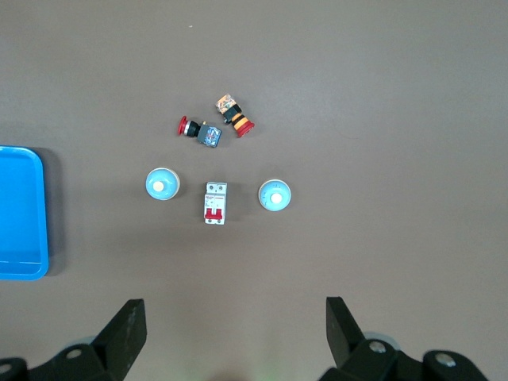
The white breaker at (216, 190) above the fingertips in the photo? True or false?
True.
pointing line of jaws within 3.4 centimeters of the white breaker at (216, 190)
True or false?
false
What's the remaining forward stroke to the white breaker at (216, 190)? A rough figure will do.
Looks like 42 centimeters.
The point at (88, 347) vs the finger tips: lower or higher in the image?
In the image, the point at (88, 347) appears lower than the finger tips.
